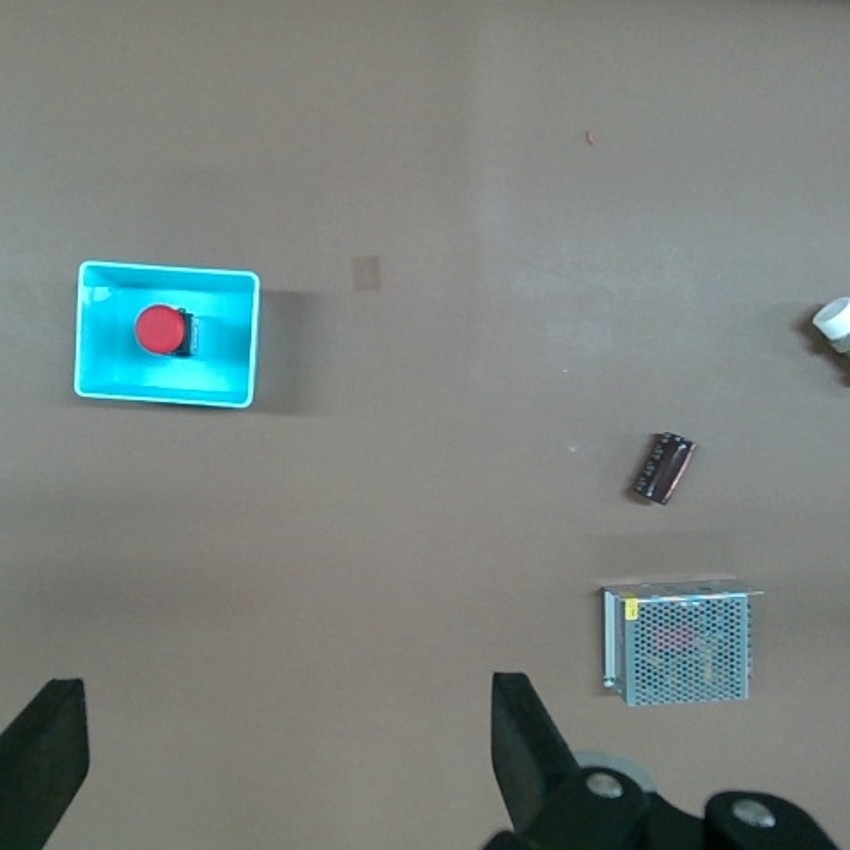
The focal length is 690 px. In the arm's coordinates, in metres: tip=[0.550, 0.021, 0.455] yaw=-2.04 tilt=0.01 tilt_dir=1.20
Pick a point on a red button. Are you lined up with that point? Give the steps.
Red button: at (160, 328)
Spot straight below the gripper: (333, 456)
Offset right in the picture ≈ -0.131 m
Offset up in the picture ≈ 0.113 m
Picture right, in the arm's axes = (cos(yaw), sin(yaw)) = (cos(-2.04), sin(-2.04)) = (-0.452, -0.892)
Picture up, in the arm's axes = (-sin(yaw), cos(yaw)) = (0.892, -0.452)
Move = offset right × picture right + offset up × picture up = -0.131 × (-0.452, -0.892) + 0.113 × (0.892, -0.452) = (0.160, 0.066) m
Target = tip + move = (0.550, 0.021) + (0.160, 0.066) = (0.710, 0.087) m
Distance to move = √(0.160² + 0.066²) = 0.173 m
Lined up (within 0.02 m)? 0.173 ≥ 0.02, so no
